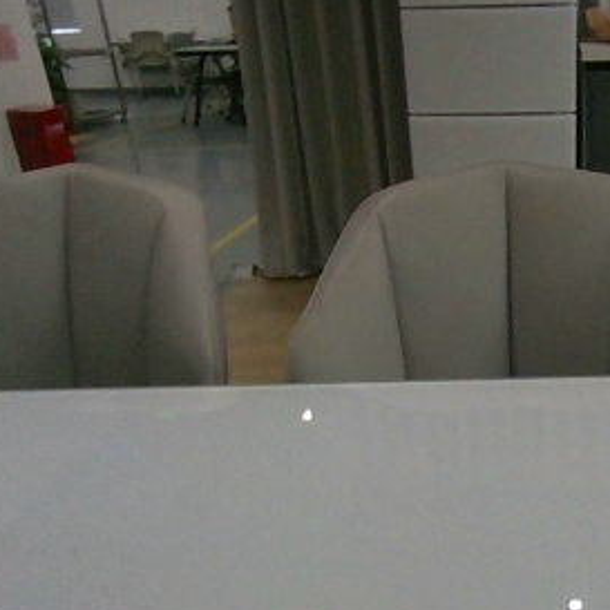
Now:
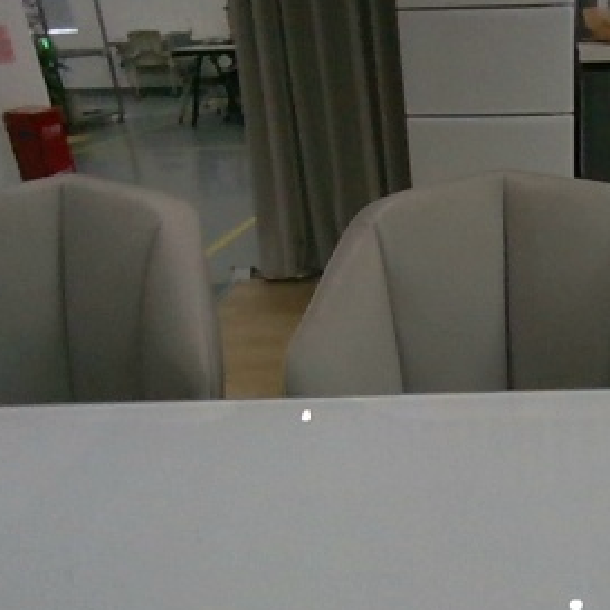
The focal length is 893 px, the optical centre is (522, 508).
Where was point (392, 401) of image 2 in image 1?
[394, 387]
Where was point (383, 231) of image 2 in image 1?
[386, 220]
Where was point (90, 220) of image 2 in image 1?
[95, 209]
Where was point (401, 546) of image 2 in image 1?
[404, 527]
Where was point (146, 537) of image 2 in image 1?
[151, 518]
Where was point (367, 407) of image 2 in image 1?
[370, 394]
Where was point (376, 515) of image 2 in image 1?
[379, 497]
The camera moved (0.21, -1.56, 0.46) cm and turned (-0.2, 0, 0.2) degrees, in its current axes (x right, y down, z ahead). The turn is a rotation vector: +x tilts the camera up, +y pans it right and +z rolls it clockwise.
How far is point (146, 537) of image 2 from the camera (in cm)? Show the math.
Match in image 1: (151, 518)
Lens distortion: small
Corrected for the turn = (151, 518) rotated by (0.2, 0, -0.2) degrees = (151, 516)
Parallax in y = 516 - 537 = -21 px
Pixels from centre = 516 - 508 = 8 px
Depth = (focal length · move down - pixels from centre · move ahead) / parallax = (893 · (-1.56) - 8 · 0.46) / (-21) = (-1393.08 - 3.68) / (-21) = -1396.76 / (-21) = 66.5 cm
